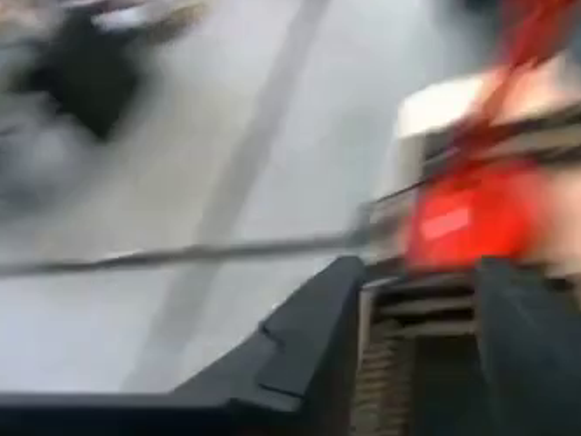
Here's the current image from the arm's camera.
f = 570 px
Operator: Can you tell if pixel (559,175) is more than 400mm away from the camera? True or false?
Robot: true
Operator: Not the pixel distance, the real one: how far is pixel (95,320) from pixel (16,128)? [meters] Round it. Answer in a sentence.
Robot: The straight-line distance between pixel (95,320) and pixel (16,128) is 1.49m.
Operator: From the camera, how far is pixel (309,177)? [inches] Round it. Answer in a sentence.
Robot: The camera sees pixel (309,177) at a depth of 91in.
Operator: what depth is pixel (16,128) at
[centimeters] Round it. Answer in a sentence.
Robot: Relative to the camera, pixel (16,128) sits at a depth of 344cm.
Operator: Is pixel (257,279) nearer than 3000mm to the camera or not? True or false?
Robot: true
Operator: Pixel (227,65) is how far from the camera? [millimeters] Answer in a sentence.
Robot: Seen from the camera, pixel (227,65) lies at a depth of 3377mm.
